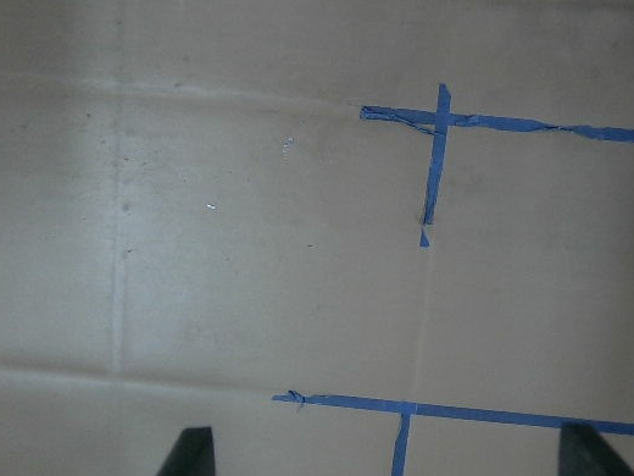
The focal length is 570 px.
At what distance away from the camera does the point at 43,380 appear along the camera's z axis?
495 millimetres

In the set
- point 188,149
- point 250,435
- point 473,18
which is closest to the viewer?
point 473,18

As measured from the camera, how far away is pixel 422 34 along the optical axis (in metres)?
0.43

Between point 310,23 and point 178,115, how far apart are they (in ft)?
0.41

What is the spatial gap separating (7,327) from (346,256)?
292 millimetres

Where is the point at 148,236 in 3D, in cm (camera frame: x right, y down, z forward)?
(-13.7, -0.2, 46.8)

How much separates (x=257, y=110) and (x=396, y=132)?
0.11 meters

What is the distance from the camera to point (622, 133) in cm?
43.0

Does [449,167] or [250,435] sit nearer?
[449,167]

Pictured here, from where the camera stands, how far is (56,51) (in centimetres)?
44.8

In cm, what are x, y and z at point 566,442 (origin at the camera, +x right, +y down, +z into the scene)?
(6.2, 5.1, 14.0)

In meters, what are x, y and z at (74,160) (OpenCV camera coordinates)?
(-0.193, -0.062, 0.461)

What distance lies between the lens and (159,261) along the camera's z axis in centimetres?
47.1

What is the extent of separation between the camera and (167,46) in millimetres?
442

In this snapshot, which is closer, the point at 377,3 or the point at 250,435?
the point at 377,3

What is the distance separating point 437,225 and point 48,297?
12.87 inches

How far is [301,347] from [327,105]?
19.8 cm

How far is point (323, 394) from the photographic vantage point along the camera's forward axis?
481 millimetres

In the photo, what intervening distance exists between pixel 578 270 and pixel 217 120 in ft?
1.02

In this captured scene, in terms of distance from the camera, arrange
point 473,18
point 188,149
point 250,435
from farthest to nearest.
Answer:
1. point 250,435
2. point 188,149
3. point 473,18

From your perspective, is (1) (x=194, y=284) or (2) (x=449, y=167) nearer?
(2) (x=449, y=167)

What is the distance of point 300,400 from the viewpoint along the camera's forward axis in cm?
48.4

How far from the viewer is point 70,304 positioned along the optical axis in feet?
1.58
